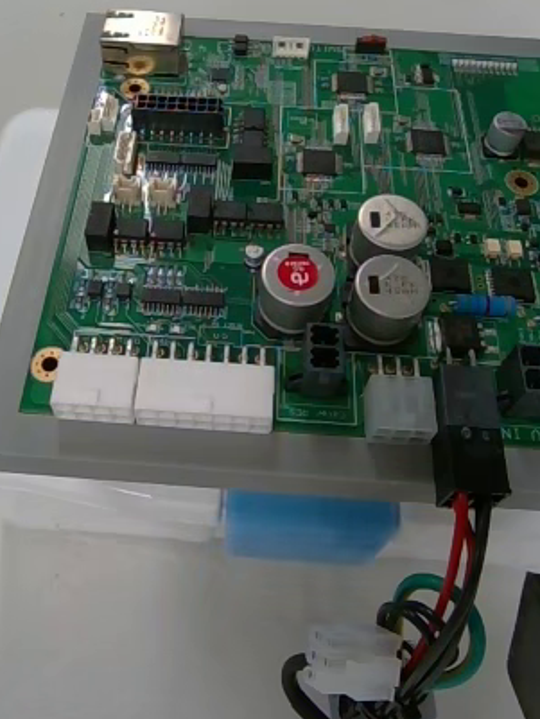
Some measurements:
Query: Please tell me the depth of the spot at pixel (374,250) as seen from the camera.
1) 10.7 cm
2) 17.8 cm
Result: 2)
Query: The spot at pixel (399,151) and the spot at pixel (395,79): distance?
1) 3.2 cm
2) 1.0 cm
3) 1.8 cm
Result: 1)
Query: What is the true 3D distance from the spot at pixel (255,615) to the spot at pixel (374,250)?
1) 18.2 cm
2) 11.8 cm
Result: 1)
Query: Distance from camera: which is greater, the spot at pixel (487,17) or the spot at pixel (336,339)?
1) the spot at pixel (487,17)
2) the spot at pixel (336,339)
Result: 1)
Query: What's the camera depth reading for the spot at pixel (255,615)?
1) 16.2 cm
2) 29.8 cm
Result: 2)
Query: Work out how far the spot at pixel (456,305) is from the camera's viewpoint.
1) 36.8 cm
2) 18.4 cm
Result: 2)
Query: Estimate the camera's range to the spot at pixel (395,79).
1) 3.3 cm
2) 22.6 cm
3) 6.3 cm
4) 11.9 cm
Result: 2)
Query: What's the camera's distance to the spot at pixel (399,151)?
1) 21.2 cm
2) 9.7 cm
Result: 1)
